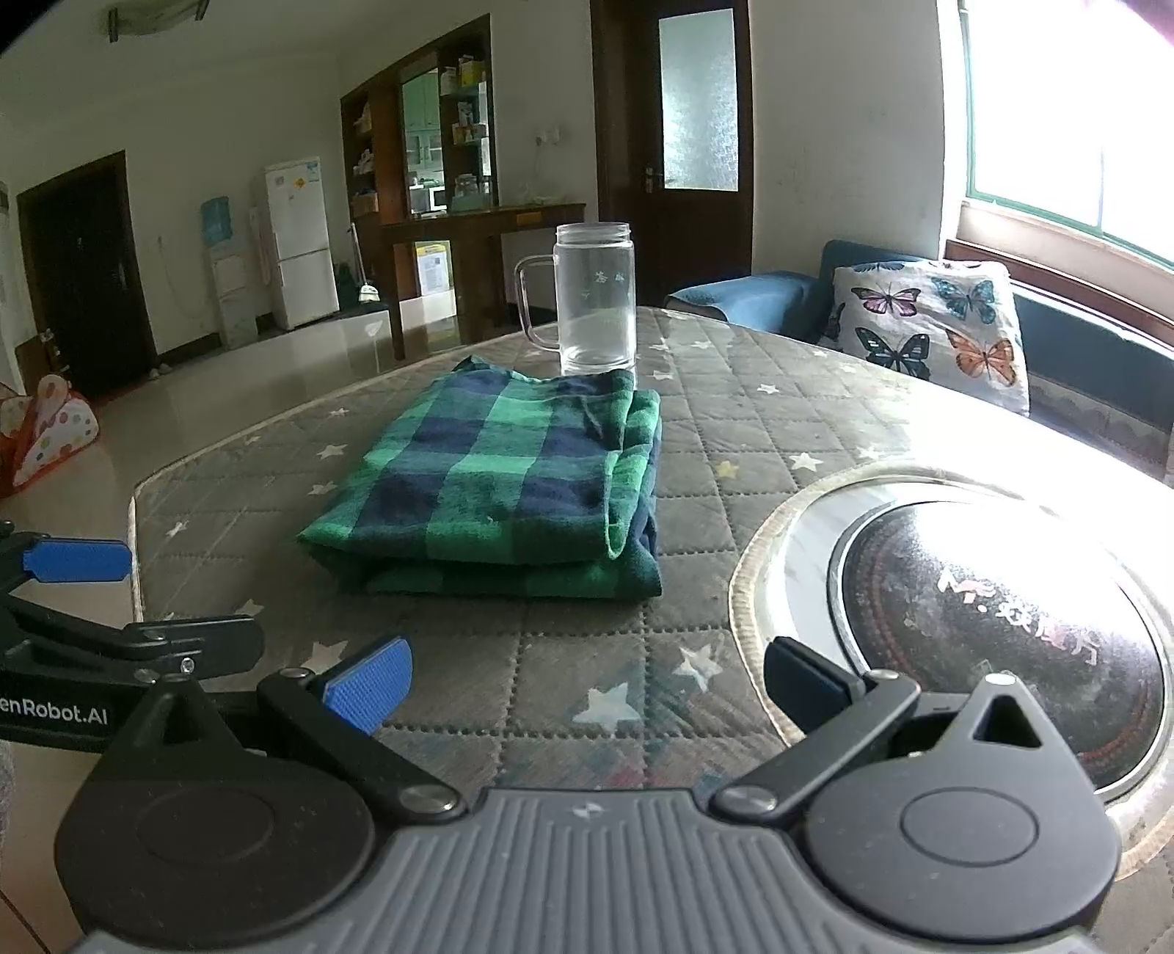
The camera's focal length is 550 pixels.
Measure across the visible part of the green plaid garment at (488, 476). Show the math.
Actual size ≈ 17.0 cm
Endpoints: (355, 473), (655, 481)
Size in the image = sqrt((655 - 355)^2 + (481 - 473)^2) = 300 px
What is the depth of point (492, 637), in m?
0.238
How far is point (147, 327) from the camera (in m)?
3.226
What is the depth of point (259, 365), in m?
3.164
